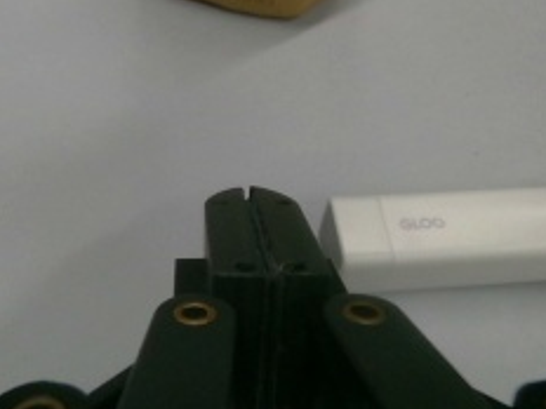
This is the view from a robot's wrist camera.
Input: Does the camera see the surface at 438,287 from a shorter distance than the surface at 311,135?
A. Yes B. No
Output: A. Yes
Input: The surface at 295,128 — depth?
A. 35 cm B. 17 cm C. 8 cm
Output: B. 17 cm
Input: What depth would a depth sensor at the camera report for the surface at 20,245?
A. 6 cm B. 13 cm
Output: B. 13 cm
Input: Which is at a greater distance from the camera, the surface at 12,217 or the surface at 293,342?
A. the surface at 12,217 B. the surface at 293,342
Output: A. the surface at 12,217
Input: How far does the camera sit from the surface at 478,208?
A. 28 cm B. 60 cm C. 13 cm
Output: C. 13 cm
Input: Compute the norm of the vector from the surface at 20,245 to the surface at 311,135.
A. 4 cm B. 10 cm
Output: B. 10 cm
